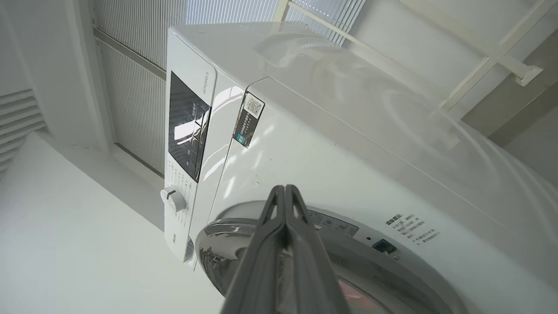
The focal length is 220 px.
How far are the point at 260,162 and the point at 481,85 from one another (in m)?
1.138

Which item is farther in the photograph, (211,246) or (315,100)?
(211,246)

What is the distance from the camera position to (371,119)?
0.922 feet

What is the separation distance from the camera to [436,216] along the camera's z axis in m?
0.207

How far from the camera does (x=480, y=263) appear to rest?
213 millimetres

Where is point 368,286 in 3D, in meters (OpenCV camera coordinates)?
(0.100, 0.124, 0.234)

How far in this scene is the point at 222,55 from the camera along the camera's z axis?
0.244 metres

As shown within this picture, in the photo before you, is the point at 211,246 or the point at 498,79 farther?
the point at 498,79

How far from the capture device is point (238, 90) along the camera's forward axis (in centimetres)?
22.4

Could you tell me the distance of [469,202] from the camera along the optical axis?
0.747 feet

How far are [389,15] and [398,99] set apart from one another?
0.710 metres

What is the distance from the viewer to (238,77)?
0.224 m

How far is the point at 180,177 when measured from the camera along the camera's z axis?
37.1cm

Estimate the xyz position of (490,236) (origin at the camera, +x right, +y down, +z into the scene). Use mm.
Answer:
(207, 60, 200)

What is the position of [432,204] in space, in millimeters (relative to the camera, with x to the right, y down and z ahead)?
(150, 28, 204)

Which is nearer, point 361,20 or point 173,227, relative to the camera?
point 173,227

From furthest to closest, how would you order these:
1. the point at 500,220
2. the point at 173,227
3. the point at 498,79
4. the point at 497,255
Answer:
1. the point at 498,79
2. the point at 173,227
3. the point at 500,220
4. the point at 497,255

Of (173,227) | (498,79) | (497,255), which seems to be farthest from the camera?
(498,79)

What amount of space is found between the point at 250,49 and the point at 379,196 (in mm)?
249

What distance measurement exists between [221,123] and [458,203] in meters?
0.275

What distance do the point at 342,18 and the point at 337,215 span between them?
1.009 m

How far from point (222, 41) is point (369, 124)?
216 mm

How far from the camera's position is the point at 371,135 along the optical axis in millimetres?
248
